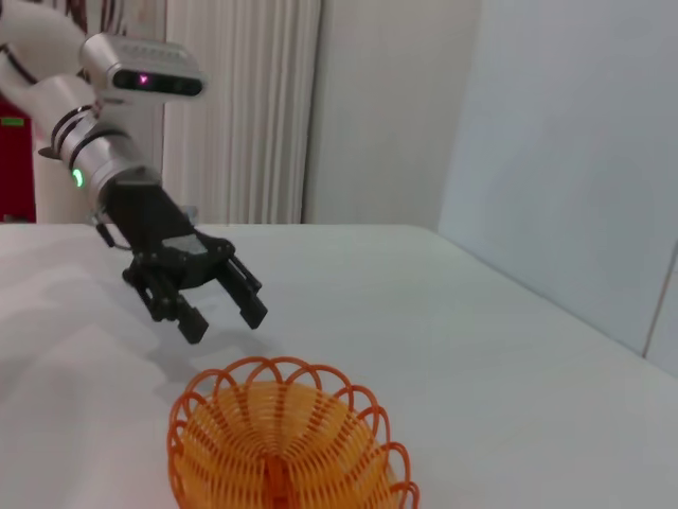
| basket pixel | 284,442 |
